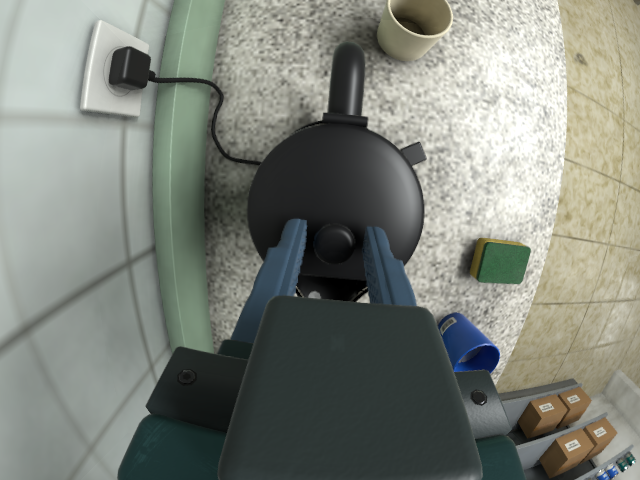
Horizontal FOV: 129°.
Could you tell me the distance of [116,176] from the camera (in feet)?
0.764

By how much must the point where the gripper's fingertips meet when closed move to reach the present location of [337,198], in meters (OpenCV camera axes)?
(0.002, -0.022, 0.003)

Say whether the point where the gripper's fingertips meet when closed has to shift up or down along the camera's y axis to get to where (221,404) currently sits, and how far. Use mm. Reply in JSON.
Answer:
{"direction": "down", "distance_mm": 36}

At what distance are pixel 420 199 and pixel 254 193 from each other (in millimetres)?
107

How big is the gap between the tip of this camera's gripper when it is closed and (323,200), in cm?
2.3

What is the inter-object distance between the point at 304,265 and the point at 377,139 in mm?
93

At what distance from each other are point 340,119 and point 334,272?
99mm

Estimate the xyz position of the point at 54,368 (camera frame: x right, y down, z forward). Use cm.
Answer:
(-22.4, 10.8, 14.7)

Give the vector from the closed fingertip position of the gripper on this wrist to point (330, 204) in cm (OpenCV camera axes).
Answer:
(-0.2, -1.9, 0.4)

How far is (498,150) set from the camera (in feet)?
1.186

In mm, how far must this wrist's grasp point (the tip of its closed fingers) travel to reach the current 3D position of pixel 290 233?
33

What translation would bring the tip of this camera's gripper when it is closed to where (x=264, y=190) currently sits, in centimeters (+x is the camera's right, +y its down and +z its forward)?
(-4.4, -2.8, 0.6)

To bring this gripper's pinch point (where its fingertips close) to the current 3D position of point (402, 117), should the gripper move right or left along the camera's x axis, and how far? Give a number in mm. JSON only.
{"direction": "right", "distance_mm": 105}

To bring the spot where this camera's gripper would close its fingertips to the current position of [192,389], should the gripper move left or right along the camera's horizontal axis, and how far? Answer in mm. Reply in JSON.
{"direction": "left", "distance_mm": 36}

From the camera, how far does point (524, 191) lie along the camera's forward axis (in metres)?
0.376

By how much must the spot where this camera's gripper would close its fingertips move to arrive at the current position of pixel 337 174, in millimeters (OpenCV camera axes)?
(2, -37, -1)

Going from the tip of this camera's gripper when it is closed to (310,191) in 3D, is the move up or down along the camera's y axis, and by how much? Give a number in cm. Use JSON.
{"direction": "up", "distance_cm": 2.7}

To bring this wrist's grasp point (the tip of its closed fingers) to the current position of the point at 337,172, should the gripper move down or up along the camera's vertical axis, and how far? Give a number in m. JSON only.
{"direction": "up", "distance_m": 0.038}

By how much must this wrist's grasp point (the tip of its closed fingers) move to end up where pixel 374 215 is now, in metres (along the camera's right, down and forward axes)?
(0.025, -0.013, 0.005)

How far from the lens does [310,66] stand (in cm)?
34.4
